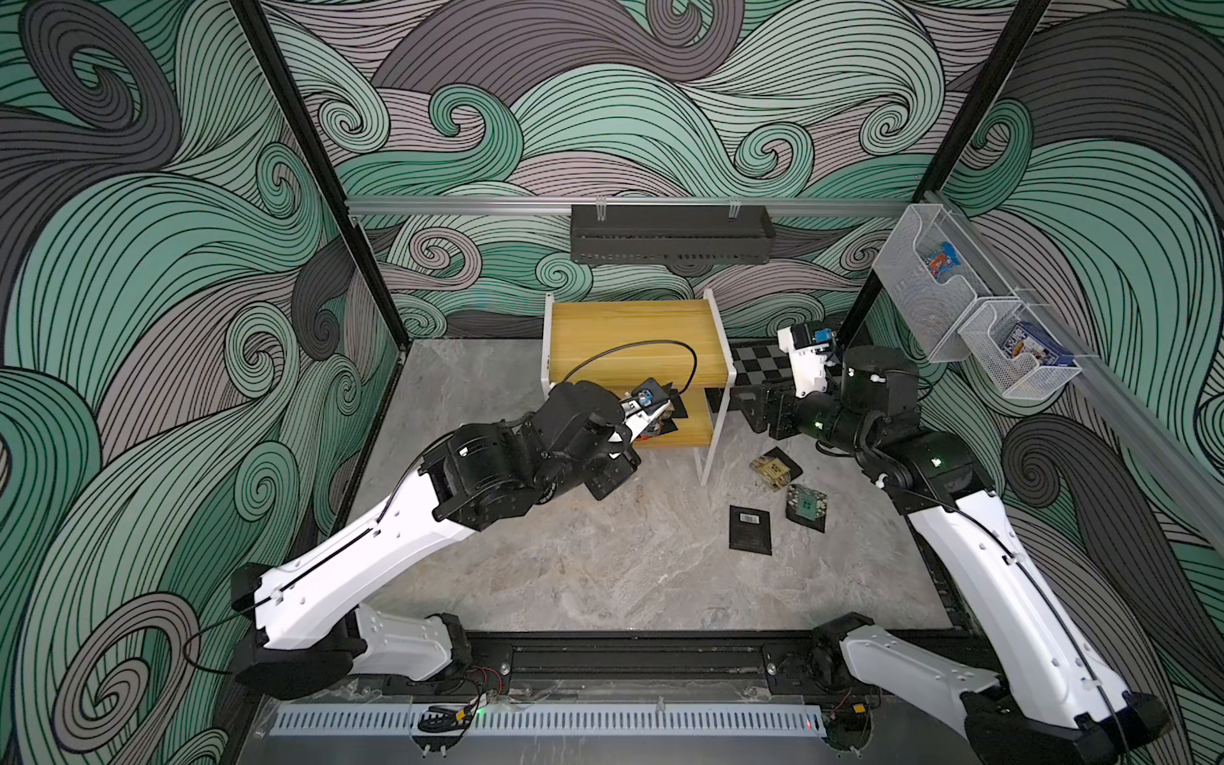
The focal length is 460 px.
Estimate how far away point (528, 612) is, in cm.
81.0
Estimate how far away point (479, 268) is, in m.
1.12
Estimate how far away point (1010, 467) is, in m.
0.78
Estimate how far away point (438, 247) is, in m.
1.08
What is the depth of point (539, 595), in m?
0.83
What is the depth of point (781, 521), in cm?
91.7
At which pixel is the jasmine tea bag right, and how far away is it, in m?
(807, 507), 0.929 m
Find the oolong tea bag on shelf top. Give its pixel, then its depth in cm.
(771, 472), 97.6 cm
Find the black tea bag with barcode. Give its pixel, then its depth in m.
(750, 529), 0.904 m
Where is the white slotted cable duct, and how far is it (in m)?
(691, 717), 0.710 m
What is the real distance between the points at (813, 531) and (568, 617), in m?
0.49
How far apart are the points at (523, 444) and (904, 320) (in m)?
0.82
